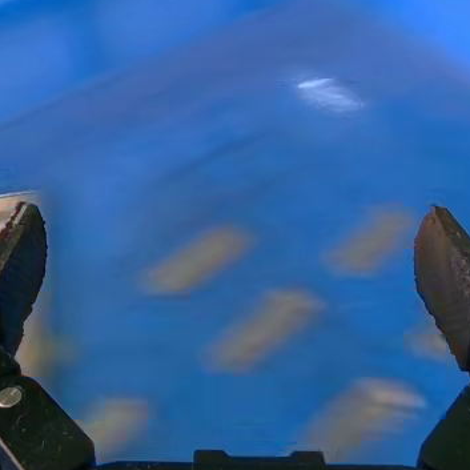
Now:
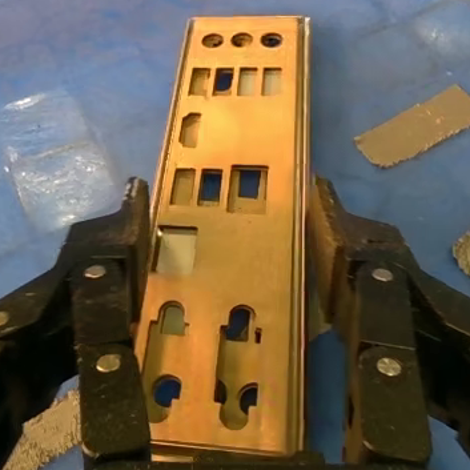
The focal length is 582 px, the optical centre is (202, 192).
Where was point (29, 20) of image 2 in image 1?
out of view
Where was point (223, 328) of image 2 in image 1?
hidden
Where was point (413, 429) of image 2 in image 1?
on the gripper
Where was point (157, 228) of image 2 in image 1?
hidden
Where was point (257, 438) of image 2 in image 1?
out of view
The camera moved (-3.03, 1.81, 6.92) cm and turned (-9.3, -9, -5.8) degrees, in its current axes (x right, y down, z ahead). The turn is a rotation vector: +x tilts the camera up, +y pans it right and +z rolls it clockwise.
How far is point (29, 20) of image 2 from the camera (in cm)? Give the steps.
Match in image 1: out of view, so can't triangulate
Estimated depth ≈ 24.9 cm
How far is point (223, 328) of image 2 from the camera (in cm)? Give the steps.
Match in image 1: hidden, so can't triangulate
Estimated depth ≈ 15.4 cm
